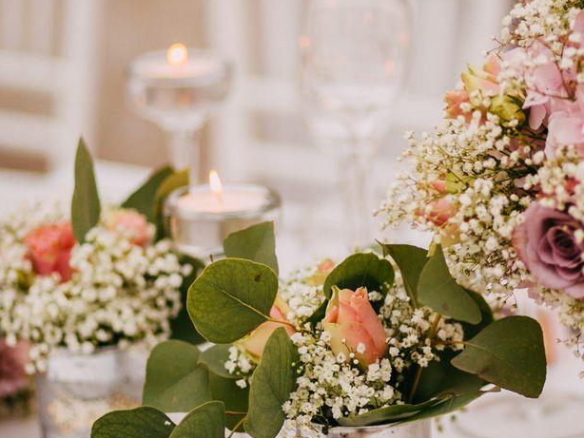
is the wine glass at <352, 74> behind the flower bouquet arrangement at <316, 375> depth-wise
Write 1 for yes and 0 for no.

1

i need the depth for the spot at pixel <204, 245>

About 98.7 cm.

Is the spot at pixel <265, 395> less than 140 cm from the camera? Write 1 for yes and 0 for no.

1

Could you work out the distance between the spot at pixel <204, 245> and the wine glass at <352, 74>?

About 22.4 cm.

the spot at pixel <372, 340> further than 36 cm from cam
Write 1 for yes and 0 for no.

1

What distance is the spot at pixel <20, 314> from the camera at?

About 98.1 cm.

